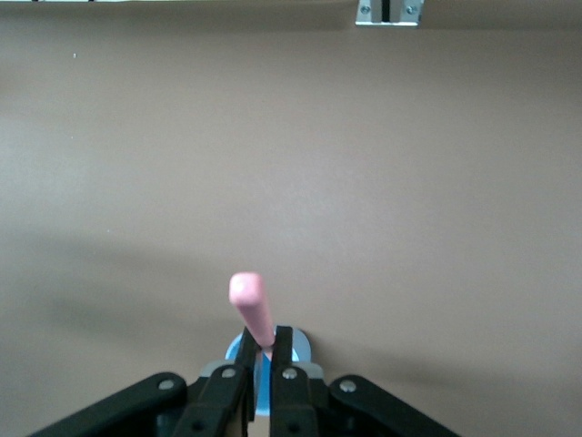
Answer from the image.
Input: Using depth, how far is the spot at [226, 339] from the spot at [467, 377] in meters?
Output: 0.290 m
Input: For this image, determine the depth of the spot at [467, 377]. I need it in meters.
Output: 0.385 m
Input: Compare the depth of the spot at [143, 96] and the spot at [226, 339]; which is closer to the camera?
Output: The spot at [226, 339]
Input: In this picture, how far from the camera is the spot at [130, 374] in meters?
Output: 0.485 m
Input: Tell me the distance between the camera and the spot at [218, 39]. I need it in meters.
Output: 0.525 m
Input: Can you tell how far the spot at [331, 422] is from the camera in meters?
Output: 0.107 m
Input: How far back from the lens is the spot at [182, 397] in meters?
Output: 0.109 m
